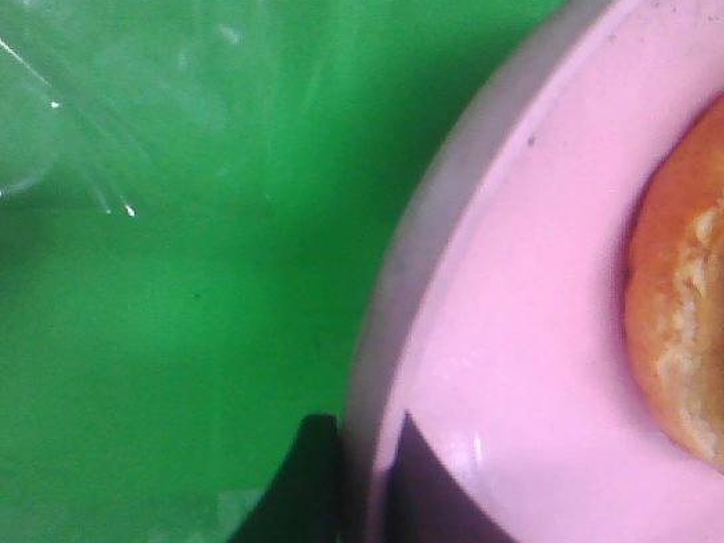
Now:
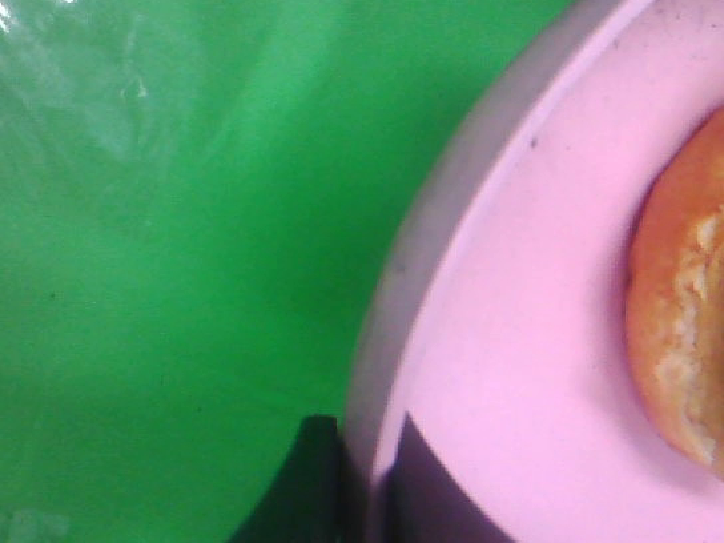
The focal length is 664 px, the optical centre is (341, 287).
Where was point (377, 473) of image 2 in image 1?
moved
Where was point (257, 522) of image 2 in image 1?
on the gripper
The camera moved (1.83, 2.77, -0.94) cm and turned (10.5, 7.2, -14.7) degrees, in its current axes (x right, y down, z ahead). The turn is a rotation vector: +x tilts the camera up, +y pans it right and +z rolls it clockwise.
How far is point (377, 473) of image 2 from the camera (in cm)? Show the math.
Same point in image 1: it moved, so can't triangulate
Depth by eye ≈ 9.8 cm
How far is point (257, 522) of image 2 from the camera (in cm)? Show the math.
Same point in image 1: it moves with the camera, so can't triangulate
Depth by eye ≈ 8.0 cm
